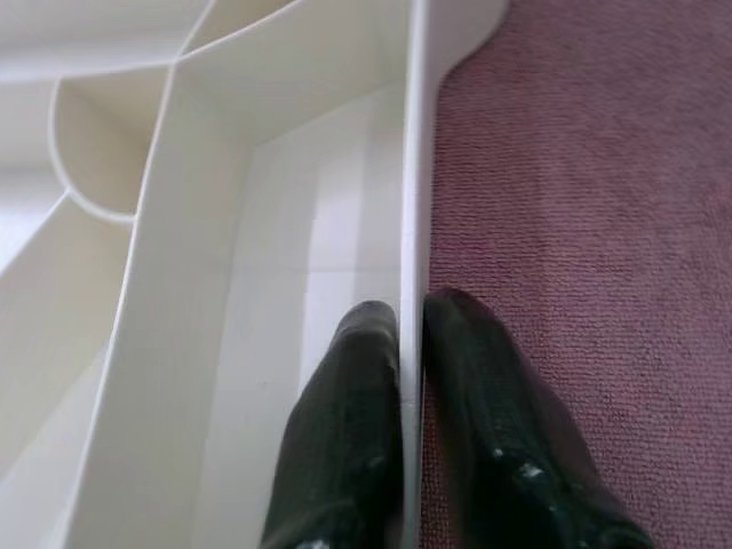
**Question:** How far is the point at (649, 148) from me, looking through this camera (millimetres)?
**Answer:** 112 mm from the camera.

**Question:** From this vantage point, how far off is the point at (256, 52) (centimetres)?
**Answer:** I'd say 13.1 cm.

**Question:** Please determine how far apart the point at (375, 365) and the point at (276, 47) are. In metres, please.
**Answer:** Best guess: 0.102 m.

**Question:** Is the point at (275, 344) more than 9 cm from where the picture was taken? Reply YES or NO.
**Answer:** YES

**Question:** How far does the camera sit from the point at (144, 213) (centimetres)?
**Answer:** Somewhere near 12.1 cm.

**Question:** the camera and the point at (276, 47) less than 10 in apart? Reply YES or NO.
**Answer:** YES

